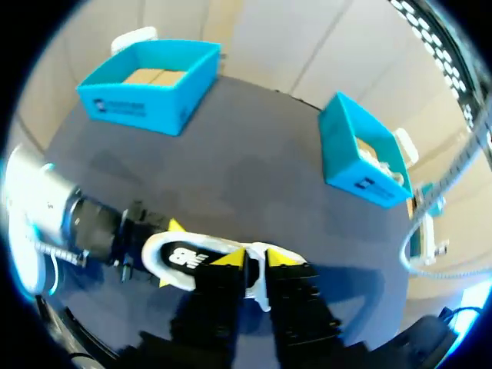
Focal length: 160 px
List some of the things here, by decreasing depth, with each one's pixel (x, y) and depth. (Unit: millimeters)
brown cardboard box: [166, 78], 397 mm
blue bin: [343, 121], 386 mm

